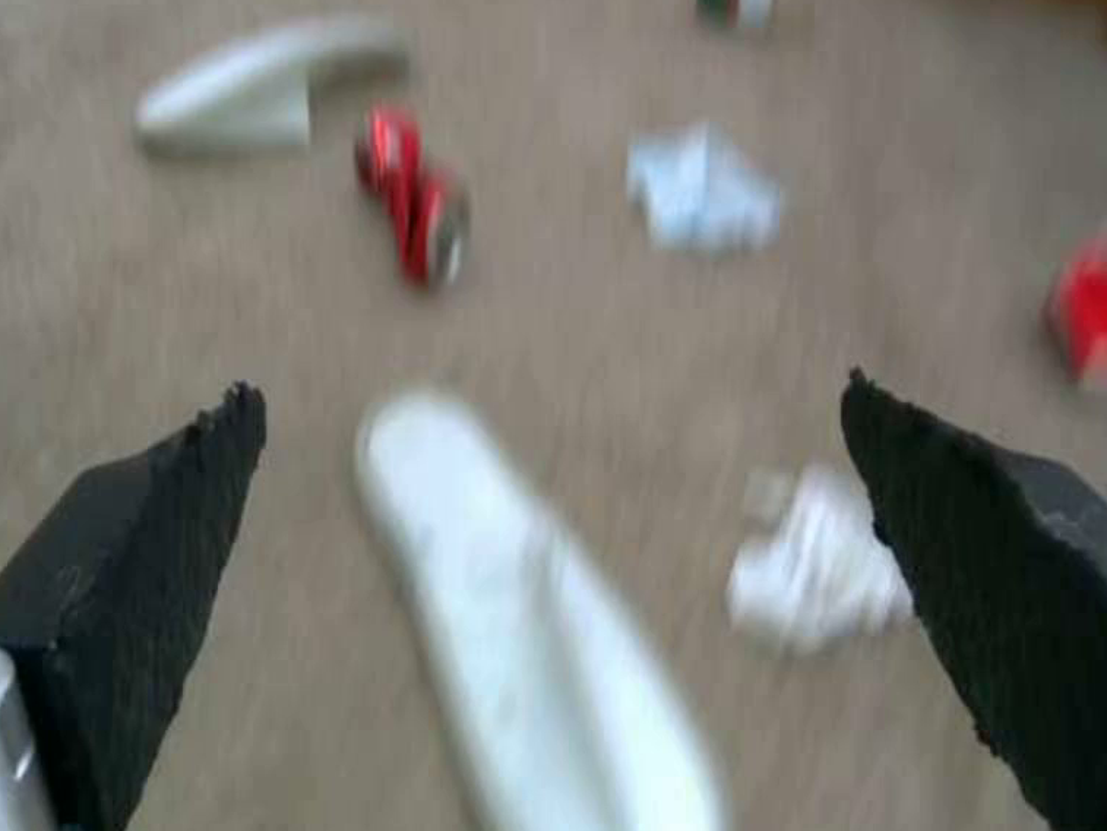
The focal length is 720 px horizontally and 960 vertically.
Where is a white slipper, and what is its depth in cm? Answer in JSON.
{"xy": [594, 777], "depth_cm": 31.2}
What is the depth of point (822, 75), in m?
0.860
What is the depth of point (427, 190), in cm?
50.2
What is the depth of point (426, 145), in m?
0.630
